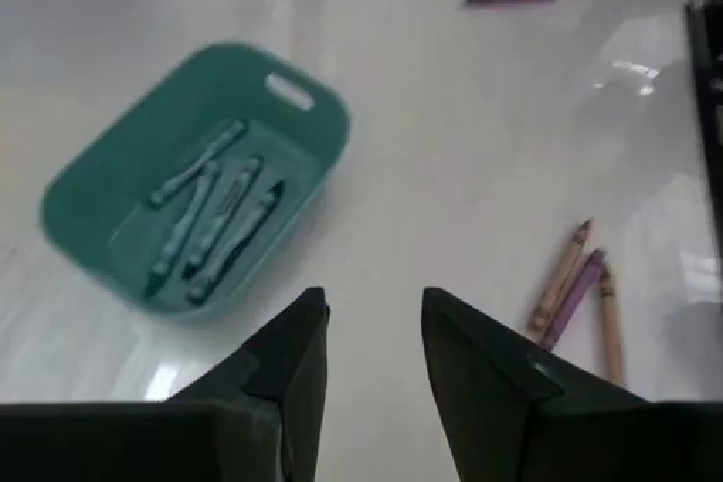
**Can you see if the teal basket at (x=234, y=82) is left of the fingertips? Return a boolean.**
True

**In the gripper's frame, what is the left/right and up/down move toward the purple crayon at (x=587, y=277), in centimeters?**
Right by 15.4 centimeters; down by 7.2 centimeters.

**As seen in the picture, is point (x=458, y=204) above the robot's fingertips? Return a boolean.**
True.

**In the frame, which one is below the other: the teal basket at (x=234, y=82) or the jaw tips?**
The jaw tips.

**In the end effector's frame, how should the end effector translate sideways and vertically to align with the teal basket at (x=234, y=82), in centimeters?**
Left by 7.2 centimeters; up by 4.5 centimeters.

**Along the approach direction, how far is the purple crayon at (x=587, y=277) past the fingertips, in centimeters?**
16.9 centimeters.

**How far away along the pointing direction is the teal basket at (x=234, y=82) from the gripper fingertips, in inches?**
8.2 inches.

